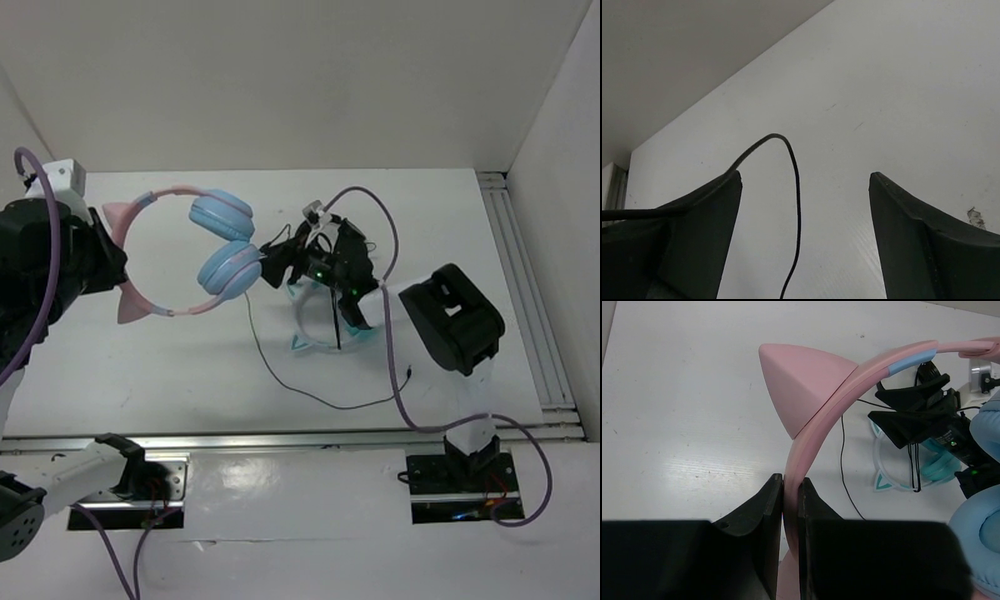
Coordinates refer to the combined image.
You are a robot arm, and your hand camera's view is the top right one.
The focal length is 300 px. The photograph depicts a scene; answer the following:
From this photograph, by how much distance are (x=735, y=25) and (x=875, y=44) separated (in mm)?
298

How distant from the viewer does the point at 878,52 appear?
433mm

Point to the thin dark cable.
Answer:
(796,173)

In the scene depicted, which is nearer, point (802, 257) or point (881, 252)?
point (881, 252)

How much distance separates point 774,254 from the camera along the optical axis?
0.306m

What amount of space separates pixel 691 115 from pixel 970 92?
51.3cm

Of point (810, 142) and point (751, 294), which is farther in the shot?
point (810, 142)

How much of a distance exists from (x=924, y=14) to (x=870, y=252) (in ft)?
1.205

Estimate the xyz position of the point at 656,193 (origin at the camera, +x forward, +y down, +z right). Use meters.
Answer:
(0.494, 0.071, -0.234)

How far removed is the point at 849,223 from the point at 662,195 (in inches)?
13.02

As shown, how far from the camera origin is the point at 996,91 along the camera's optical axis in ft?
0.953

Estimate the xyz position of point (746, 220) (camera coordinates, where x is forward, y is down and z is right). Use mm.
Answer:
(356, 84, -64)

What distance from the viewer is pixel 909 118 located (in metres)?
0.327

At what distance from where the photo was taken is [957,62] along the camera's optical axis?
0.341 metres

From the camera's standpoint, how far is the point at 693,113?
619 mm

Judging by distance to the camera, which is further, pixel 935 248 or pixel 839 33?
pixel 839 33

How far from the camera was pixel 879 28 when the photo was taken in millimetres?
472

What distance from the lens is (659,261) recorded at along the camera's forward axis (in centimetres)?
7.5
